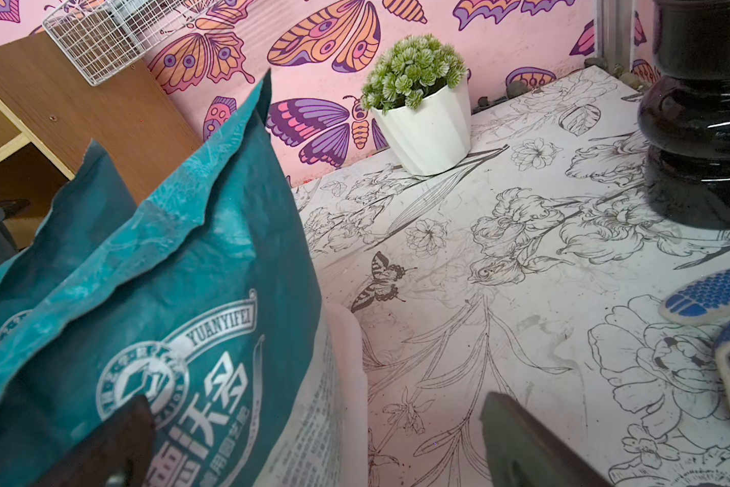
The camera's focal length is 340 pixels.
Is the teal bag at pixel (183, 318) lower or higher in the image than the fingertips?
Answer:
higher
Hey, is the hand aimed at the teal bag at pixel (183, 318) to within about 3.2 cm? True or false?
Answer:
false
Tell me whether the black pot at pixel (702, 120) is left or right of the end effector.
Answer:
right
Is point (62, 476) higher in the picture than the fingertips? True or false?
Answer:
false
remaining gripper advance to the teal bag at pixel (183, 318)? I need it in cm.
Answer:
1.9
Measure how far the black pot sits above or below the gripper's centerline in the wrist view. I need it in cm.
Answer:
up by 3.6
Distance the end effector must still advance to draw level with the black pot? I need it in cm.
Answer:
19.8
